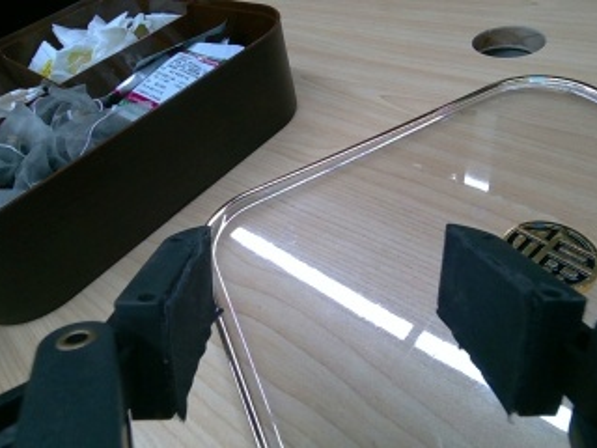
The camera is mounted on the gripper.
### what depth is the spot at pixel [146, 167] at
roughly 0.216 m

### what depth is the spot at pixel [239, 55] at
roughly 0.232 m

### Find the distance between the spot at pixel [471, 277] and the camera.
roughly 0.086 m

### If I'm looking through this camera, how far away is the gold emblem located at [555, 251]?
roughly 0.149 m

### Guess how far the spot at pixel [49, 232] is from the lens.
roughly 0.192 m

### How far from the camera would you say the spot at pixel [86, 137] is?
roughly 0.217 m

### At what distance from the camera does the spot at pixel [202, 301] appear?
roughly 0.086 m

